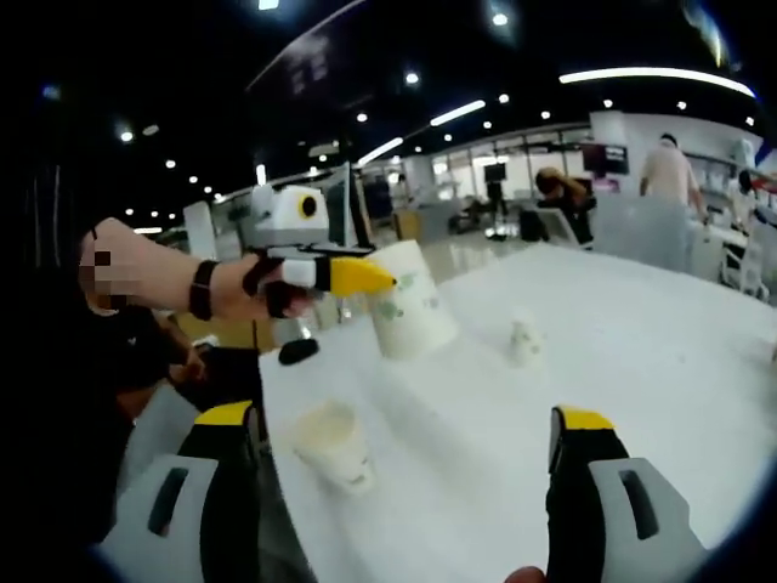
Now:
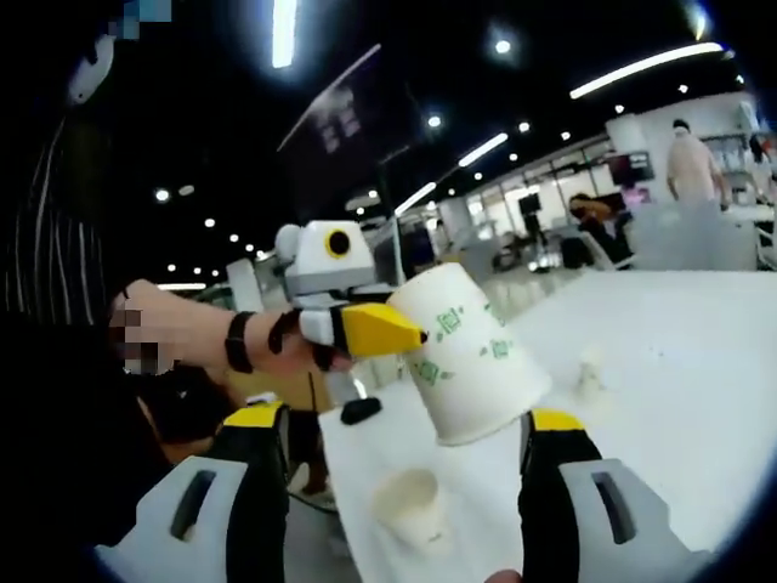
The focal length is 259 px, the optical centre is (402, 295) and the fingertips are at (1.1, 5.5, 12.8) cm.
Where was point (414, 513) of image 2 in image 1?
[329, 446]
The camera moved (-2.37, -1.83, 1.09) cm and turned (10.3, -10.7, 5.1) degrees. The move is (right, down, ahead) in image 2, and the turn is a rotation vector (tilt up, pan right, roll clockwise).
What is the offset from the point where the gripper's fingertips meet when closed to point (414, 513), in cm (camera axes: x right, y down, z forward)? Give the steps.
Match in image 1: (329, 446)
Lens distortion: too large to triangulate
Depth by eye: about 15.8 cm
Right of the camera: about 1.0 cm
Down from the camera: about 18.2 cm
From the fingertips = (right, down, depth) - fingertips = (1.0, 18.2, 15.8) - (1.1, 5.5, 12.8) = (-0.1, 12.7, 3.0) cm
Would the fingertips close on that exact spot? no
